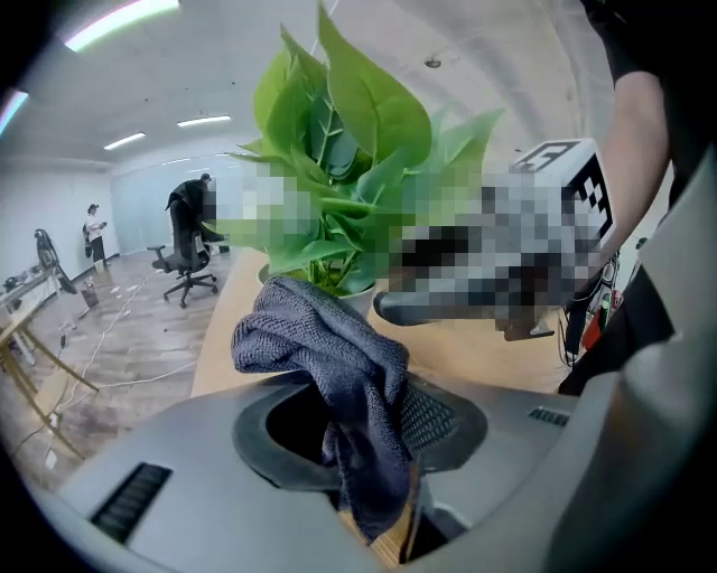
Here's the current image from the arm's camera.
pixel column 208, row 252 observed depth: 1.42 m
